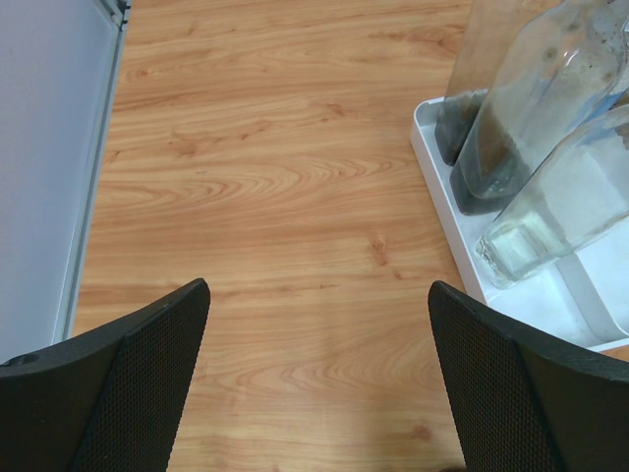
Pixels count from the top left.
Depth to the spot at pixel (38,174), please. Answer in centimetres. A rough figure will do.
44 cm
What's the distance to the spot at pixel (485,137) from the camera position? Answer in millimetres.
299 mm
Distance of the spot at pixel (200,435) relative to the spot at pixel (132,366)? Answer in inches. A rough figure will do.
12 in
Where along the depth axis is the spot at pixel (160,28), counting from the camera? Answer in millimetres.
529 mm
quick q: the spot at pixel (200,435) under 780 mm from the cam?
yes
